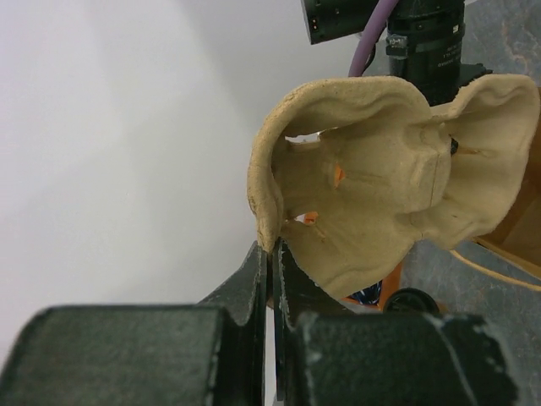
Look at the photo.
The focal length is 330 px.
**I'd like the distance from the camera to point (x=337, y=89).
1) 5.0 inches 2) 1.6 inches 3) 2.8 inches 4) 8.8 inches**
1)

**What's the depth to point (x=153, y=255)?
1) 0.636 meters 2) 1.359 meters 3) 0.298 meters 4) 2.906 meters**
1)

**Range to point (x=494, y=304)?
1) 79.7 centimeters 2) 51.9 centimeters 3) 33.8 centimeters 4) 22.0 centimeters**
2)

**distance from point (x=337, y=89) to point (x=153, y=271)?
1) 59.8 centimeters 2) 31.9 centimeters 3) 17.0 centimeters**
1)

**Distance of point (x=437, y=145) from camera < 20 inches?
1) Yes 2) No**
1)

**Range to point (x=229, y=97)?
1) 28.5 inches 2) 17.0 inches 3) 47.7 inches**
1)

